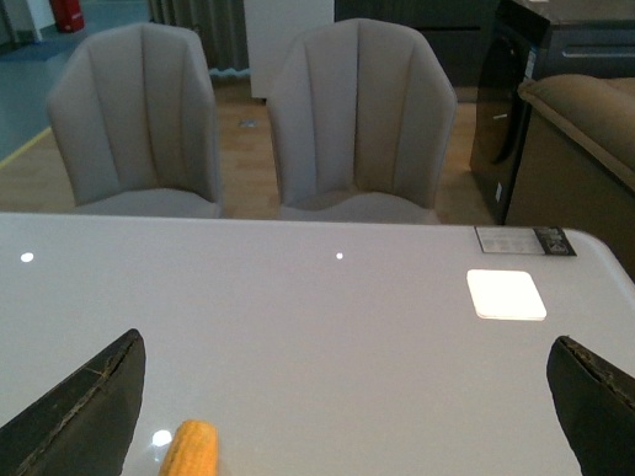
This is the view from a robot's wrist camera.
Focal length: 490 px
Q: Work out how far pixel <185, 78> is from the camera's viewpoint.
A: ~46.4 inches
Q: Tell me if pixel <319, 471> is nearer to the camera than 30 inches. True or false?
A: true
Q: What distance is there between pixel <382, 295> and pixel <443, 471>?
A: ~10.2 inches
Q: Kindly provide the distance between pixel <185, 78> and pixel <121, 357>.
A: ~47.2 inches
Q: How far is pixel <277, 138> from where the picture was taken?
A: ~47.6 inches
